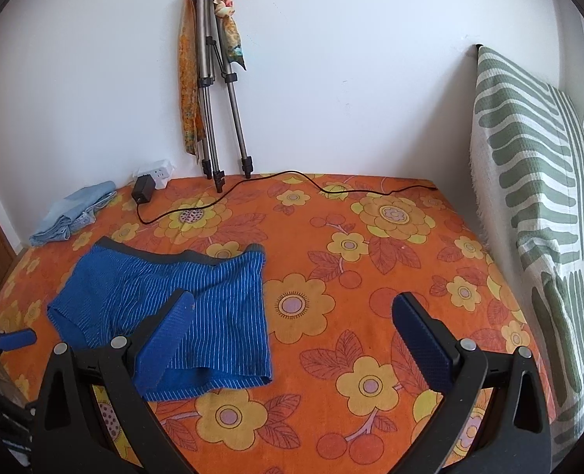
Q: Could you estimate how much farther the spot at [233, 179] is from the camera than the spot at [242, 398]? A rough figure will do. Reply in plain English.
A: The spot at [233, 179] is 374 mm farther back.
Q: Could you estimate how much farther the spot at [334, 96] is from the camera than the spot at [211, 255]? A rough figure will do. Reply in plain English.
A: The spot at [334, 96] is 95 mm farther back.
Q: Could you estimate how much farther the spot at [459, 256] is from the camera than the spot at [232, 315]? A rough figure will do. Reply in plain English.
A: The spot at [459, 256] is 80 mm farther back.
Q: what depth is the spot at [303, 273] at
A rough figure will do. Reply in plain English.
A: Looks like 340 mm.
